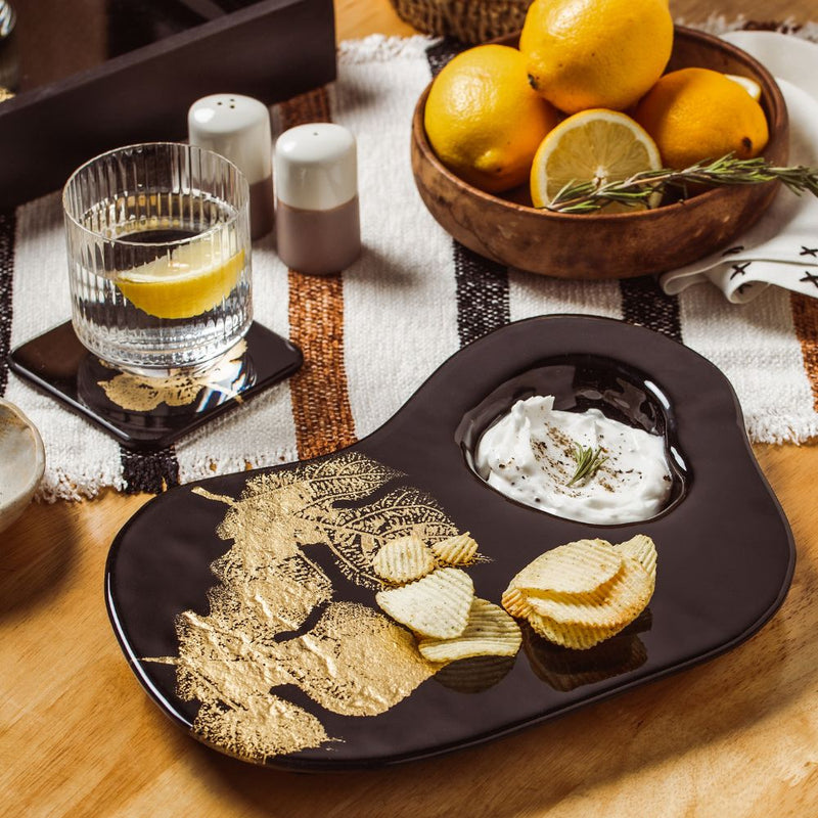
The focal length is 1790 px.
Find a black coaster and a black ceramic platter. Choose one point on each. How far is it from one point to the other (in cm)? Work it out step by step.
Black coaster: at (151, 397), depth ≈ 85.2 cm
Black ceramic platter: at (325, 515), depth ≈ 77.2 cm
Gap in the image plane ≈ 10.1 cm
Depth gap = 85.2 - 77.2 = 8.0 cm
Straight-line distance = sqrt(gap in the image plane^2 + depth gap^2) = sqrt(10.1^2 + 8.0^2) = 12.9 cm
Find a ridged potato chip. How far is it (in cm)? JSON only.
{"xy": [582, 594], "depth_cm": 71.7}
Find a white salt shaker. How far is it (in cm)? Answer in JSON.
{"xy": [317, 198], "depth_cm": 91.1}
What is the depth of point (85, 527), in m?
0.80
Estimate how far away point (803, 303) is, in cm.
92.7
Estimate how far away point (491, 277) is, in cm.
94.3
